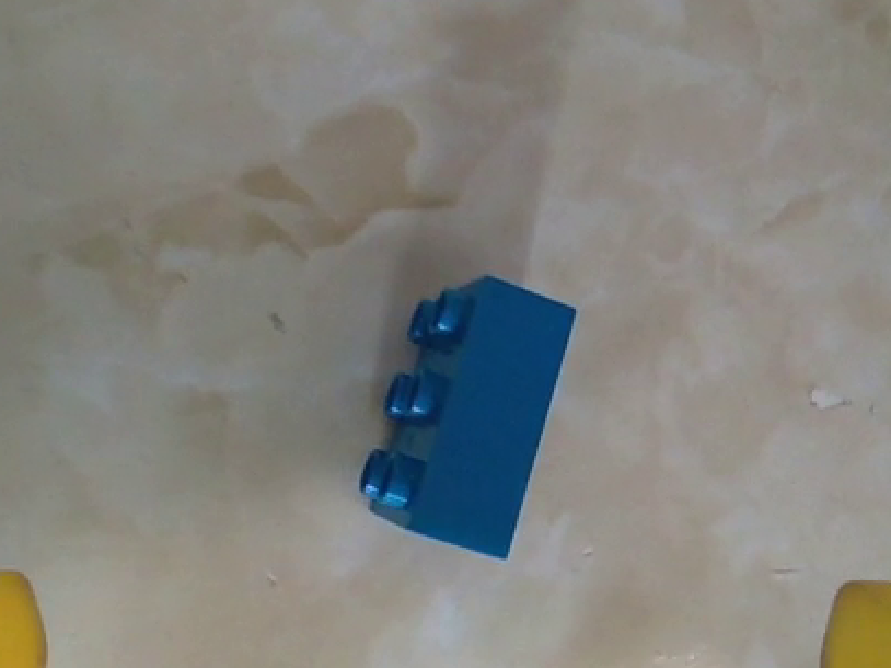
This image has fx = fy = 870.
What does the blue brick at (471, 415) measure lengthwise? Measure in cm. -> 4.8 cm.
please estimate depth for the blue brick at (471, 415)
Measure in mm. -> 154 mm.
